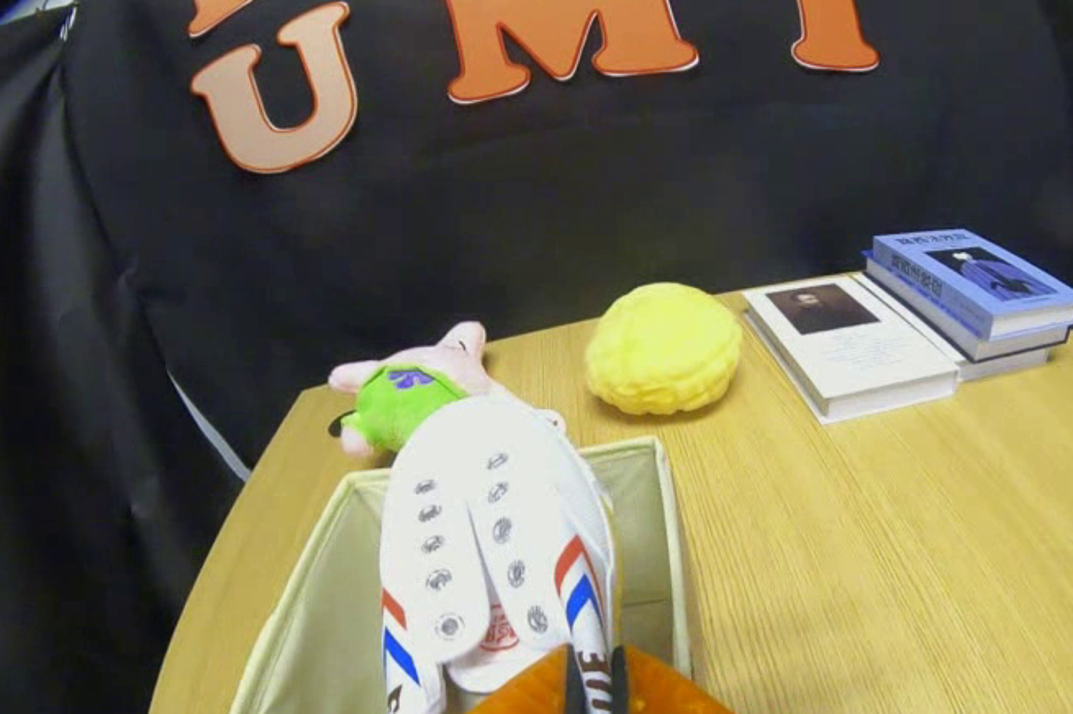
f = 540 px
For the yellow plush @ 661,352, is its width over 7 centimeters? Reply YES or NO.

YES

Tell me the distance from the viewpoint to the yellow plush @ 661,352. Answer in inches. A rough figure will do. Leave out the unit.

19

